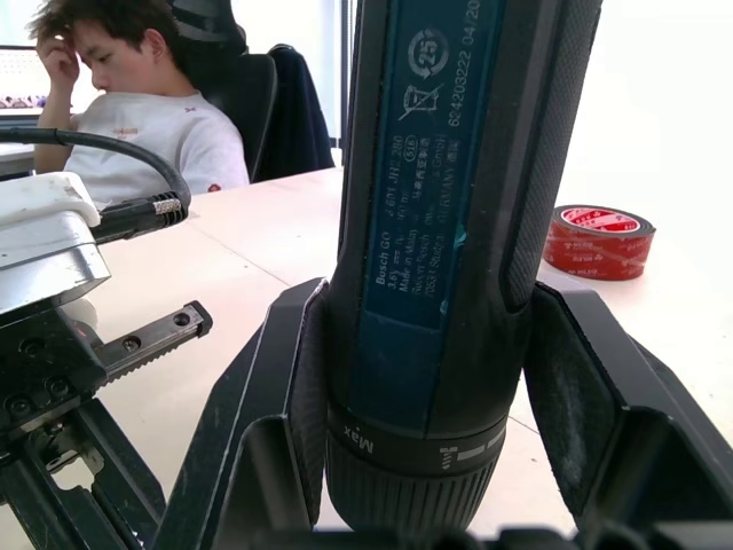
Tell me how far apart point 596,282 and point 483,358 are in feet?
1.357

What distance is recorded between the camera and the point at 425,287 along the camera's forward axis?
0.070 metres

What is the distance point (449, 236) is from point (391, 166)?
14mm

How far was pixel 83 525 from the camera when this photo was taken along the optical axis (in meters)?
0.113

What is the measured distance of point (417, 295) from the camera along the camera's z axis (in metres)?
0.071

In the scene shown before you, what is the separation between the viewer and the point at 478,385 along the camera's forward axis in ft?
0.250

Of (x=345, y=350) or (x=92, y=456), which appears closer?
(x=345, y=350)

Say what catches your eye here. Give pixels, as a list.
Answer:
- seated person (139, 103)

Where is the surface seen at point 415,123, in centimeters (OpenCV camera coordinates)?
(0.7, -2.1, 6.4)

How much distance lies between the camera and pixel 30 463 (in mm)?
117

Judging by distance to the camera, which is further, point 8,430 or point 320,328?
point 8,430

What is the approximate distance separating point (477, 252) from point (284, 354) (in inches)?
1.29

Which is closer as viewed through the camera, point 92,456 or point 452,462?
point 452,462

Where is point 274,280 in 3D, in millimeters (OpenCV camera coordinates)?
(-88, 7, 420)

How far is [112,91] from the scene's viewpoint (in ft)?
3.113

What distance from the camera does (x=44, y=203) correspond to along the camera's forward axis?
94 millimetres

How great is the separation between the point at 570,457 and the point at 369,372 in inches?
1.34

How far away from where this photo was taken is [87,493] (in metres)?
0.118
